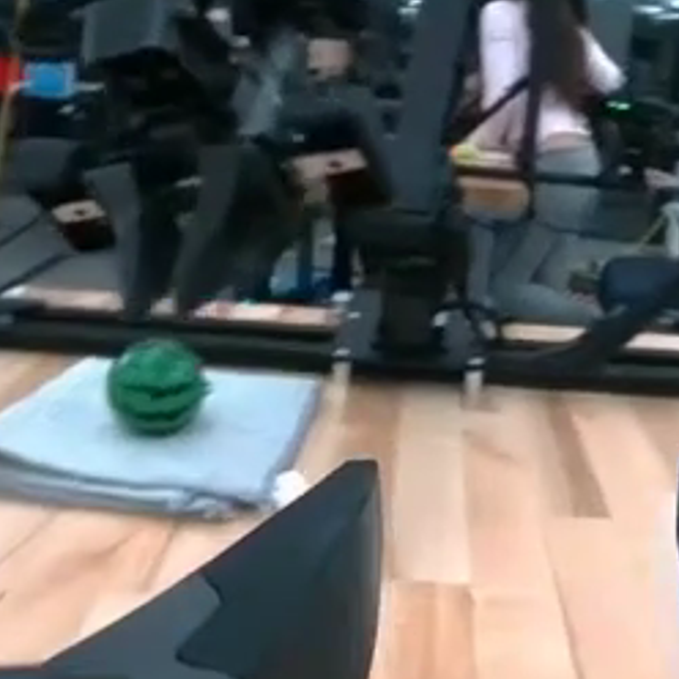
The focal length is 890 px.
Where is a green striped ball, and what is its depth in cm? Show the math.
Location: (157, 387)
Edges: (108, 387), (209, 387)
Span in the image = 209 - 108 = 101 px
Physical span ~ 6.1 cm
Depth = focal length * physical span / span in the image = 890 * 6.1 / 101 = 53.8 cm
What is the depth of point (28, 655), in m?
0.371
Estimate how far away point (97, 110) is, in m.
0.413
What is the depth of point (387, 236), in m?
0.695
